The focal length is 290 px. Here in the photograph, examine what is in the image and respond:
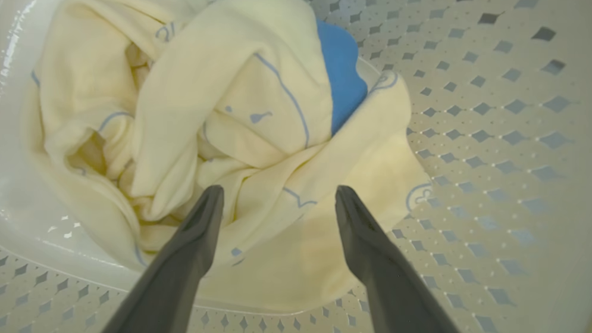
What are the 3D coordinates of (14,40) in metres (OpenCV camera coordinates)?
(-0.161, -0.072, 0.148)

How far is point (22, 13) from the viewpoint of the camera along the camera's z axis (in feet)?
0.478

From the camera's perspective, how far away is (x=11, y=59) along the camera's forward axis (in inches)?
5.90

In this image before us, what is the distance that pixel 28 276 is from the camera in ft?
0.496

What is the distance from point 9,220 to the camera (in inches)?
6.31

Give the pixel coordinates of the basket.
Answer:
(496,92)

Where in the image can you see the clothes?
(209, 122)

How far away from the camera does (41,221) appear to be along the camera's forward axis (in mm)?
165

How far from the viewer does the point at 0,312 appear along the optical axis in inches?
5.14

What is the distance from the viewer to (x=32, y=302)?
0.466 feet

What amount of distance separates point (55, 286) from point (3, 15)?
15.4cm

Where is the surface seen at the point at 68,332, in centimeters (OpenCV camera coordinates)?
(-11.4, 8.3, 13.9)

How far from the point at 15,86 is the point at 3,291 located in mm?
113

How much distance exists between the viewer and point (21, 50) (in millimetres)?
150
